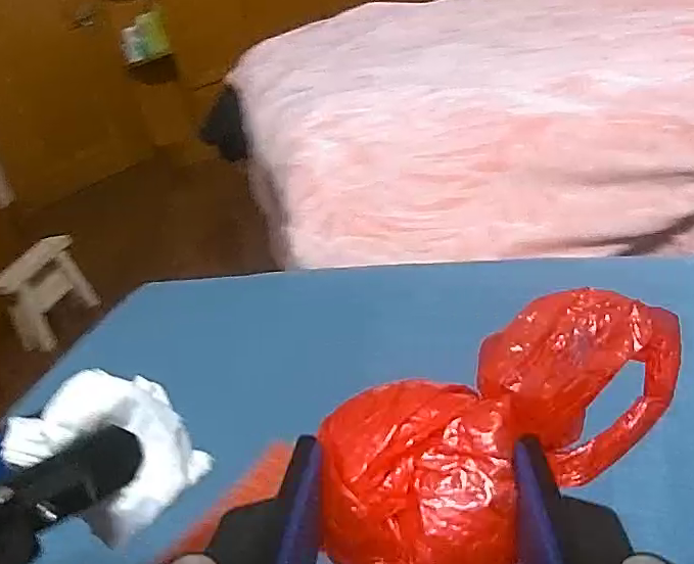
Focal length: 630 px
- For this photo, is the spot at pixel (508, 503) or the spot at pixel (549, 5) closer to the camera?
- The spot at pixel (508, 503).
- How far away from the viewer does the spot at pixel (36, 504) sit?
- 0.14 meters.
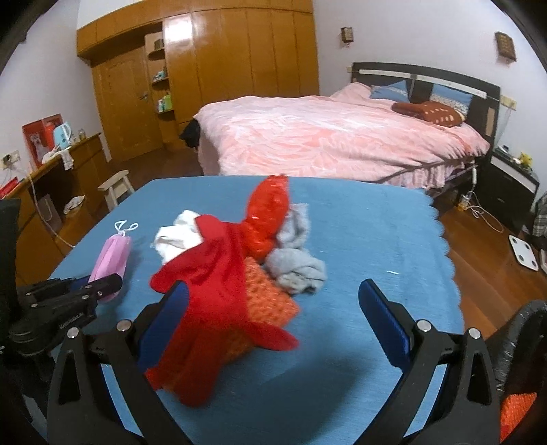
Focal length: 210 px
- For this photo, is the spot at pixel (235, 286) or the spot at pixel (332, 101) closer to the camera?
- The spot at pixel (235, 286).
- How far away from the viewer does the spot at pixel (335, 50) sit?
- 2.15 meters.
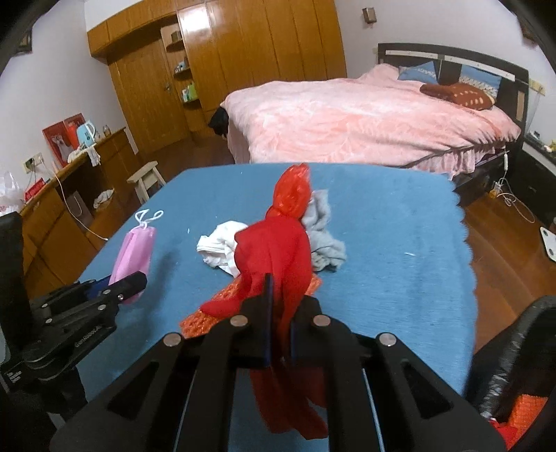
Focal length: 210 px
- For this photo, is the spot at pixel (323, 53) or the spot at pixel (281, 92) closer to the camera?
- The spot at pixel (281, 92).
- How far away from the viewer does the spot at pixel (368, 229) sit?
- 0.24 meters.
